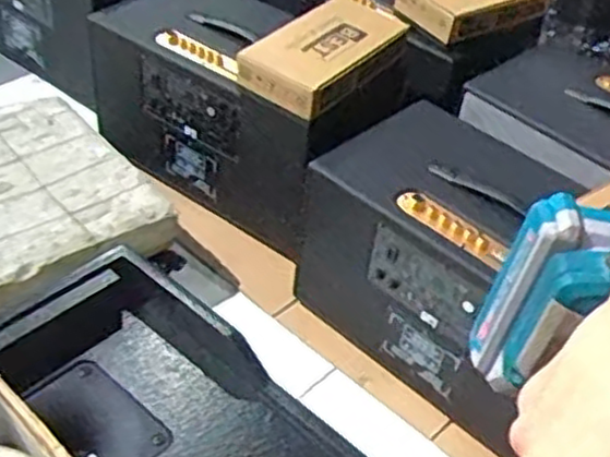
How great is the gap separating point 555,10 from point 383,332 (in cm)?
75.5

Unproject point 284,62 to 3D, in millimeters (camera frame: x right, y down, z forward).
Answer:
(-30, -239, 1160)

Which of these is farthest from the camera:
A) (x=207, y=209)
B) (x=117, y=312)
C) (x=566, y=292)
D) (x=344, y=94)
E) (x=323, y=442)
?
(x=207, y=209)

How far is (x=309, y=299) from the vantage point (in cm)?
127.0

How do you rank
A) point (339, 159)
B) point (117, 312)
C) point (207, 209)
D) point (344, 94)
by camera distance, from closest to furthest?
1. point (117, 312)
2. point (339, 159)
3. point (344, 94)
4. point (207, 209)

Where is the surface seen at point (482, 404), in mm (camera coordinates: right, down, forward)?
(244, 241, 1111)

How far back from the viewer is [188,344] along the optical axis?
567 mm

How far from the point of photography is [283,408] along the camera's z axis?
531mm

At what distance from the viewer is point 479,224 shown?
105.8 cm

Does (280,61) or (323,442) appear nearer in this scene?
(323,442)

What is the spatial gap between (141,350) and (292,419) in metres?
0.117

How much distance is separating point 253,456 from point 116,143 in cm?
91.5

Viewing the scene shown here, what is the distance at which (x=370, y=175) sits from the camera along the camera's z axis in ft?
3.491

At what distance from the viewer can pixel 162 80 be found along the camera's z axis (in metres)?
1.272

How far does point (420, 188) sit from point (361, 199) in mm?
86

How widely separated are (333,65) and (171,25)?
1.009 ft

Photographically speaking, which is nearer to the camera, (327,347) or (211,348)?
(211,348)

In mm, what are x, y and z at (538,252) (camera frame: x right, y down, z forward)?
(105, 11, 364)

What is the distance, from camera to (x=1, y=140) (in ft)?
4.140

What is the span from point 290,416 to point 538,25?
118.6cm

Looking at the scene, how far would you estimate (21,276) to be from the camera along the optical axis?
1073mm

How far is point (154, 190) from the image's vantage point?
1229mm

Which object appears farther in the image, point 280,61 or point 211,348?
point 280,61
